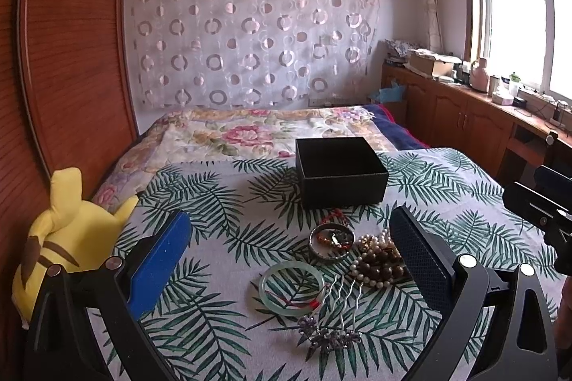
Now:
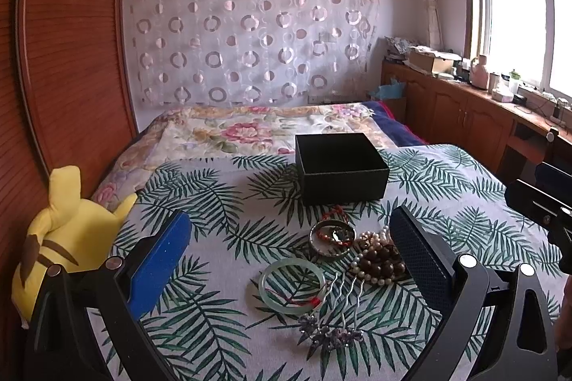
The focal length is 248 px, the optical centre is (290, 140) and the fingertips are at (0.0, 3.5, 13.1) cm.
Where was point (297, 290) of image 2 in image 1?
[296, 292]
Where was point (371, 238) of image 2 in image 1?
[370, 242]
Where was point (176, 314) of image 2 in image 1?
[176, 316]
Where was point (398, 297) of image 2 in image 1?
[396, 299]
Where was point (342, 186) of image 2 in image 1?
[342, 190]
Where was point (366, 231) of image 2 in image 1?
[365, 234]
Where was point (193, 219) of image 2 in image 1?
[194, 222]
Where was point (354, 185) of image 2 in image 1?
[353, 189]
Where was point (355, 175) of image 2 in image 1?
[354, 179]
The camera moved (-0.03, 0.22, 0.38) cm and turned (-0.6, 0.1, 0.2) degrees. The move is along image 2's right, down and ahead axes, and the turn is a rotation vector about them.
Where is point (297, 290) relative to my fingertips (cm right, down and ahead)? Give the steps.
Match in image 1: (296, 292)
Lens distortion: too large to triangulate
Depth by eye ≈ 22.8 cm
Right of the camera ≈ 0.7 cm
Down from the camera ≈ 15.9 cm
Offset = (right, down, depth) - fingertips = (0.7, 15.9, 22.8) - (0.0, 3.5, 13.1) = (0.7, 12.4, 9.7) cm
Would the fingertips close on that exact spot? no
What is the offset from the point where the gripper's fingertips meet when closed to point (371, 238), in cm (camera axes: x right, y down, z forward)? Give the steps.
Match in image 1: (370, 242)
Lens distortion: too large to triangulate
Depth by eye ≈ 28.1 cm
Right of the camera ≈ 10.0 cm
Down from the camera ≈ 12.3 cm
Offset = (right, down, depth) - fingertips = (10.0, 12.3, 28.1) - (0.0, 3.5, 13.1) = (10.0, 8.8, 15.0) cm
Would the fingertips close on that exact spot? no
